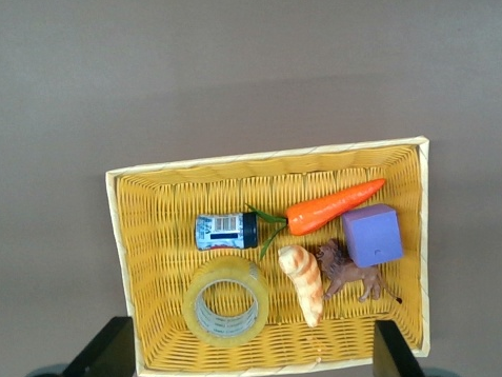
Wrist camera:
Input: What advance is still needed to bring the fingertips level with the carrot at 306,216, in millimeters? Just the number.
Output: 361
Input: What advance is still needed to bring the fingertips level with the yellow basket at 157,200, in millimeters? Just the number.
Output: 383
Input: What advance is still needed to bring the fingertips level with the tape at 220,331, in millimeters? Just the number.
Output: 361
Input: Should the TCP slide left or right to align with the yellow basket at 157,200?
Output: left
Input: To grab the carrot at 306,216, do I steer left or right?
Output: right
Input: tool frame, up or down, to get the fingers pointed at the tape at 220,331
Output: down
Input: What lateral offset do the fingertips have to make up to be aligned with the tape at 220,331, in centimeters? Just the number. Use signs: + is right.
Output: -7.1
